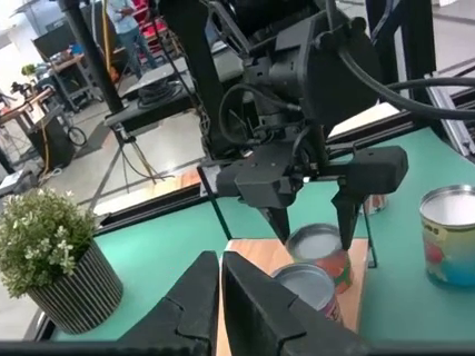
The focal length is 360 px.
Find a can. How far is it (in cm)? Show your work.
Pixel: (458, 206)
Edge pixels: (459, 185), (459, 286)
Size in the image = 286 - 185 = 101 px
True size ≈ 10.8 cm
Distance from the camera = focal length * true size / size in the image = 360 * 10.8 / 101 = 38.5 cm
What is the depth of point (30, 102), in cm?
463.6
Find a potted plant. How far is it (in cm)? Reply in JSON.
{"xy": [48, 263], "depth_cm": 51.0}
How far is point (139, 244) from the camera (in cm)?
73.4
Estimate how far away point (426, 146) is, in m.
0.609
